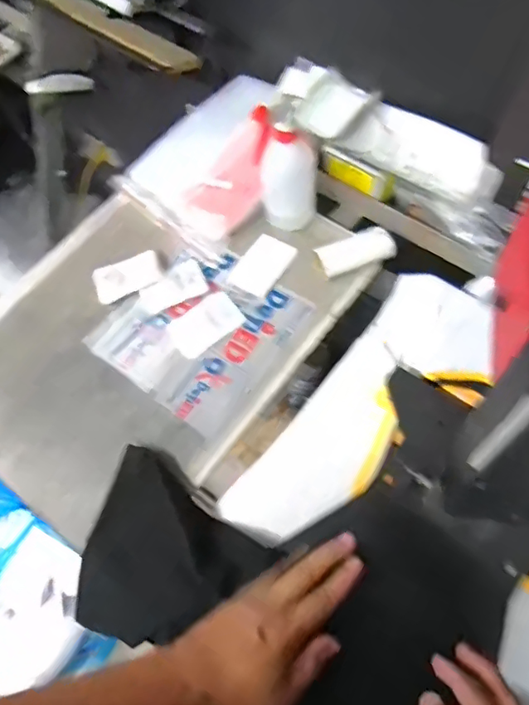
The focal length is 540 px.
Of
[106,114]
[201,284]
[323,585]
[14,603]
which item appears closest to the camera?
[323,585]

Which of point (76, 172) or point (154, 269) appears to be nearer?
point (154, 269)

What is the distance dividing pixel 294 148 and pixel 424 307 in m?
0.266

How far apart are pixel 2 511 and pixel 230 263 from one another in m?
0.684

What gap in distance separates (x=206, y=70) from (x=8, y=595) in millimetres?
1097

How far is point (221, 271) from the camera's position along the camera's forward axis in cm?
77.7

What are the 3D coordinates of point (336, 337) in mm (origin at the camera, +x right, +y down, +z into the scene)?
(105, -21, 786)

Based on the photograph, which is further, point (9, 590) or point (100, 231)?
point (9, 590)

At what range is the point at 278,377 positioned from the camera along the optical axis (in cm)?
70.8

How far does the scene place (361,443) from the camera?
64.5 centimetres

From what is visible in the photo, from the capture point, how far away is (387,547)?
0.654m

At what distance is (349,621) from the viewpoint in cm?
63.4

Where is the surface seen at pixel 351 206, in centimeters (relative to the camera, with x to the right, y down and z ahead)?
(13.4, -22.5, 83.4)

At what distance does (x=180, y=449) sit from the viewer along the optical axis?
0.666 meters

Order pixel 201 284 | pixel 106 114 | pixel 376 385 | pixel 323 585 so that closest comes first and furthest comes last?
pixel 323 585 < pixel 376 385 < pixel 201 284 < pixel 106 114

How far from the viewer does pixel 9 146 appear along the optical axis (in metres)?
1.693

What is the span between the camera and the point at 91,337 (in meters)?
0.742

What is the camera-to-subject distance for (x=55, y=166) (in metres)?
1.213

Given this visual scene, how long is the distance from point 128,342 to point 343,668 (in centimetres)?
47.9

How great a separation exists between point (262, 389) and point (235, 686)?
0.357 m

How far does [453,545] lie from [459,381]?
191 millimetres

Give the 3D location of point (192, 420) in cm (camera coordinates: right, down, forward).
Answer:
(-9.1, 8.7, 68.5)

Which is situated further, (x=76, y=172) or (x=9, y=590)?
(x=76, y=172)
